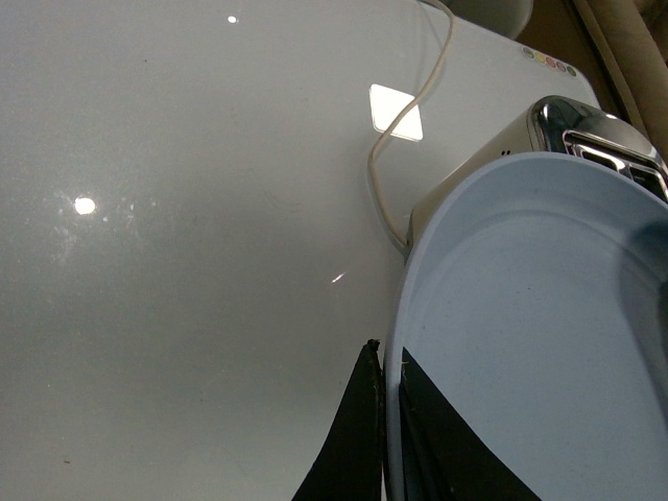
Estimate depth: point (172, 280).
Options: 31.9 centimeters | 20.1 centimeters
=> 31.9 centimeters
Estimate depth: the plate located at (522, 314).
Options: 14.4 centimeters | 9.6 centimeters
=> 14.4 centimeters
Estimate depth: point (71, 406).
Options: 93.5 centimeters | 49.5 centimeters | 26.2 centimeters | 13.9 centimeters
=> 26.2 centimeters
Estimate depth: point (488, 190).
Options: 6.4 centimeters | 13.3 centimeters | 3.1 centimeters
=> 13.3 centimeters
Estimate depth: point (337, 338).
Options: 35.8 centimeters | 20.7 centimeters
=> 35.8 centimeters
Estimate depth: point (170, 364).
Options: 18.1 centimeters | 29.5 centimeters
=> 29.5 centimeters
